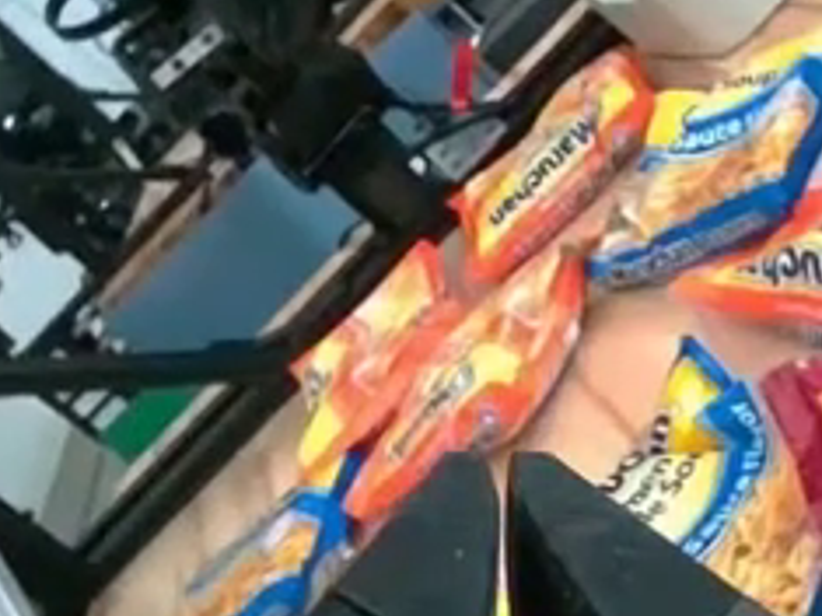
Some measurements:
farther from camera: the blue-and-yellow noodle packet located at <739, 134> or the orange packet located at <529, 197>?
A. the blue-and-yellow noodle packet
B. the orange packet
B.
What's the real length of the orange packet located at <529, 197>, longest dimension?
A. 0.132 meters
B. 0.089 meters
A.
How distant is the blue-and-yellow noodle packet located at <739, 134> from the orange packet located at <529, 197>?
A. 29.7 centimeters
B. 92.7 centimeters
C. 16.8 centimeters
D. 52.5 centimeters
C.
